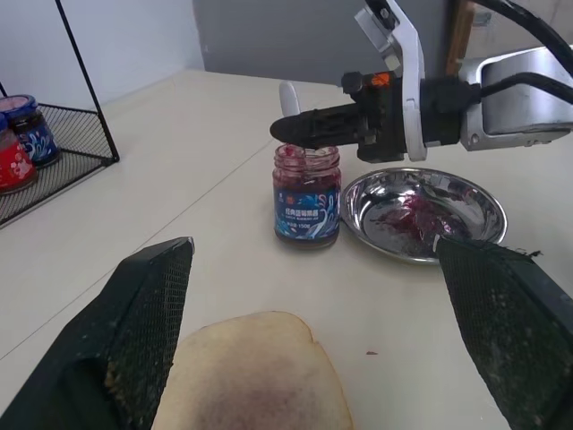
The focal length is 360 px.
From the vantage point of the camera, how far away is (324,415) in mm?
189

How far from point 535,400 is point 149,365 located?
0.072 meters

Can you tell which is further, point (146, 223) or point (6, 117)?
point (6, 117)

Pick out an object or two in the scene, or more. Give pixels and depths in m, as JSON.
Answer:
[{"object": "open jar", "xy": [307, 194], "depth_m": 0.277}]

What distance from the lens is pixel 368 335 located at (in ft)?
0.789

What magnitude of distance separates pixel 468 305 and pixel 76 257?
0.337m

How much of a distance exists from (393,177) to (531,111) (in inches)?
6.51

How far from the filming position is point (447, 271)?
9.7 centimetres

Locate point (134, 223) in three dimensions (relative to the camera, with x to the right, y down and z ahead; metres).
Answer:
(-0.155, 0.007, 0.360)

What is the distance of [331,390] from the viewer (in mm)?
199

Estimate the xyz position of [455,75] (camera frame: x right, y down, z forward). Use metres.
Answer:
(0.104, -0.088, 0.218)

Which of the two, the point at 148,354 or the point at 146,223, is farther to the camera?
the point at 146,223

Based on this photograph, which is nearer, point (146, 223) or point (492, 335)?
point (492, 335)

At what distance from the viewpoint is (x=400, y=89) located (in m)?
0.233

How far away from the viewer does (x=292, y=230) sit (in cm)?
29.3

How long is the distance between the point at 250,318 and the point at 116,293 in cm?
18.3

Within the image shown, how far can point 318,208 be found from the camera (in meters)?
0.284

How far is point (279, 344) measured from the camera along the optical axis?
0.735 ft
